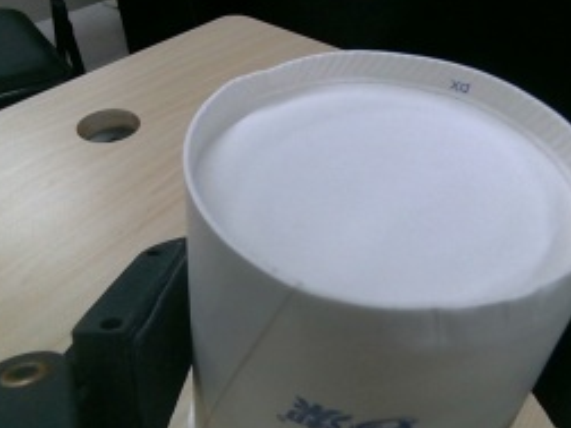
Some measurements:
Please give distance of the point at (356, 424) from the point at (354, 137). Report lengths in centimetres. 4.1
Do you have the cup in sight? Yes
